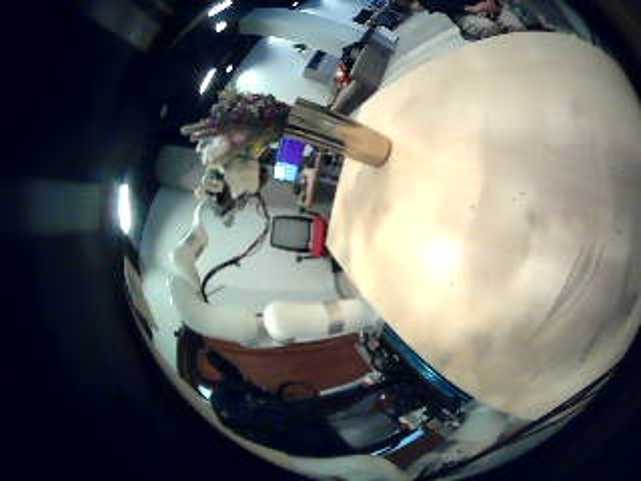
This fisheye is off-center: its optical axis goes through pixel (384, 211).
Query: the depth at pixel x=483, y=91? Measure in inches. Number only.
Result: 8.2
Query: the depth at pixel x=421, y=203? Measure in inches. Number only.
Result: 11.9
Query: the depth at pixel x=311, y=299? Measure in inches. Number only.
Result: 65.6
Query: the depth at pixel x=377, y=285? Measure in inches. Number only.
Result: 14.3
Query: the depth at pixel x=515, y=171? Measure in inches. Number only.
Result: 6.6
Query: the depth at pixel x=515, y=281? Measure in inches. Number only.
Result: 5.8
